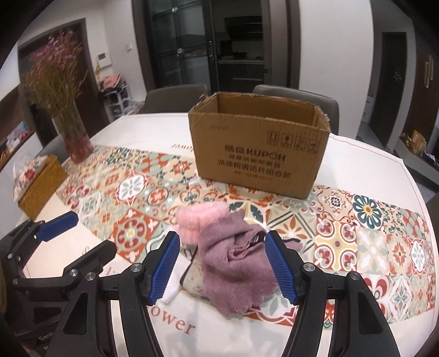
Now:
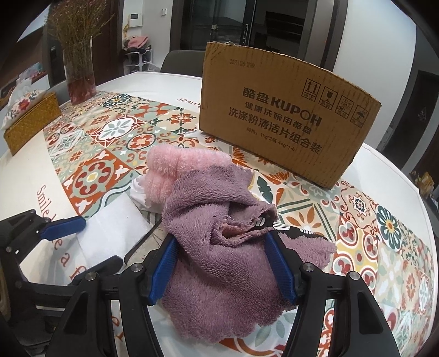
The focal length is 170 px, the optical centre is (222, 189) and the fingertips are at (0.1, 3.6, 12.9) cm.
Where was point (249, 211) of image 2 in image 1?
[246, 236]
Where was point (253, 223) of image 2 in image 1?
[248, 243]
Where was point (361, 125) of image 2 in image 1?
[316, 151]
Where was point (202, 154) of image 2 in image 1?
[211, 213]
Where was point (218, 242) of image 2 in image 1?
[232, 259]
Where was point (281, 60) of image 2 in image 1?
[246, 121]
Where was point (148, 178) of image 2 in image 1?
[182, 232]
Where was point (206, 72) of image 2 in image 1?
[193, 136]
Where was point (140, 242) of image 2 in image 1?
[187, 270]
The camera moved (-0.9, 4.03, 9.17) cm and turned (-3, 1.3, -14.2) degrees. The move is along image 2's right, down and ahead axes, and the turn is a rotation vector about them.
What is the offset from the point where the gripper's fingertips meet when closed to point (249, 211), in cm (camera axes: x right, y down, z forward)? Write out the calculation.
Match in image 1: (246, 236)
Lens distortion: too large to triangulate
Estimated depth: about 13.2 cm
Right of the camera = (x - centre x) * depth / focal length = (249 - 222) * 13.2 / 170 = 2.1 cm
Down from the camera = (y - centre y) * depth / focal length = (211 - 189) * 13.2 / 170 = 1.7 cm
From the fingertips = (right, down, depth) - fingertips = (2.1, 1.7, 13.2) - (0.1, 3.6, 12.9) = (2.0, -1.9, 0.3) cm
If I closed now, would that point be between the fingertips? maybe
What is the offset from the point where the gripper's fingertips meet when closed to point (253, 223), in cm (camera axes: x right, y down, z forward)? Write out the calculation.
Match in image 1: (248, 243)
Lens distortion: small
With the camera's turn undone = (248, 243) rotated by (3, -1.3, 14.2) degrees = (231, 237)
Disparity in x = 231 - 253 = -22 px
Pixels from centre = 231 - 222 = 9 px
Depth = (focal length * move right - pixels from centre * move ahead) / disparity = (170 * (-0.9) - 9 * 9.17) / (-22) = (-153 - 82.53) / (-22) = -235.53 / (-22) = 10.7 cm
Right of the camera = (x - centre x) * depth / focal length = (253 - 222) * 10.7 / 170 = 2.0 cm
Down from the camera = (y - centre y) * depth / focal length = (223 - 189) * 10.7 / 170 = 2.1 cm
From the fingertips = (right, down, depth) - fingertips = (2.0, 2.1, 10.7) - (0.1, 3.6, 12.9) = (1.9, -1.5, -2.2) cm
If I closed now, would that point be between the fingertips? no
